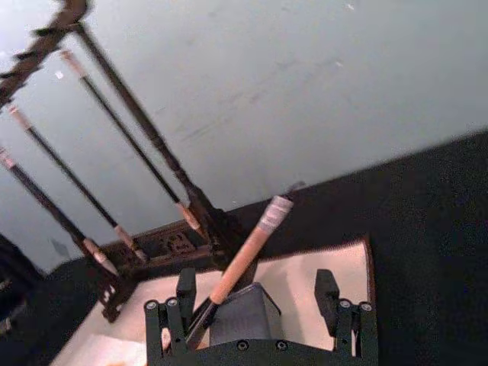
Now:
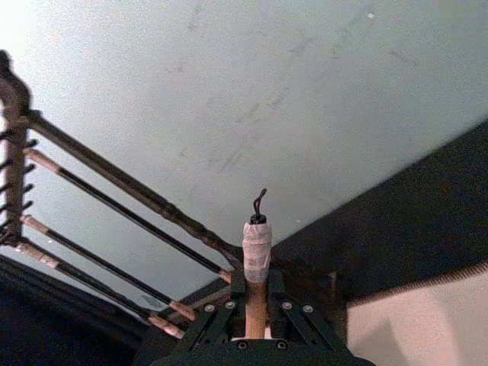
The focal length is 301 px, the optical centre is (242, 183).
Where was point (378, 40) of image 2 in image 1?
[338, 82]
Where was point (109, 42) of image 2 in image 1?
out of view
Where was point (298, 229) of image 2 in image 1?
[231, 208]
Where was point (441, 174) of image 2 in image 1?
[347, 189]
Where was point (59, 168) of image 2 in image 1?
[83, 76]
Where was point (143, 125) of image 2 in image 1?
[135, 74]
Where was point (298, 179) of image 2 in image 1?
[247, 165]
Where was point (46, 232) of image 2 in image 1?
[27, 129]
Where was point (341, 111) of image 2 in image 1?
[297, 123]
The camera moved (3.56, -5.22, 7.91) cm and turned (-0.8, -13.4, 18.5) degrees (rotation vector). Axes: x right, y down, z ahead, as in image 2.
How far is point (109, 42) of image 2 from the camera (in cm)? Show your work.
Same point in image 1: out of view, so can't triangulate
Depth by eye ≈ 34.9 cm
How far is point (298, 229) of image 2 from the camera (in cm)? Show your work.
Same point in image 1: (231, 208)
Lens distortion: small
Corrected for the turn = (231, 208) rotated by (0.8, 13.4, -18.5) degrees = (309, 195)
Disparity in y = 195 - 229 = -34 px
Pixels from centre = 195 - 183 = 12 px
Depth = (focal length * move down - pixels from centre * move ahead) / disparity = (301 * (-5.22) - 12 * 7.91) / (-34) = (-1571.22 - 94.92) / (-34) = -1666.14 / (-34) = 49.0 cm
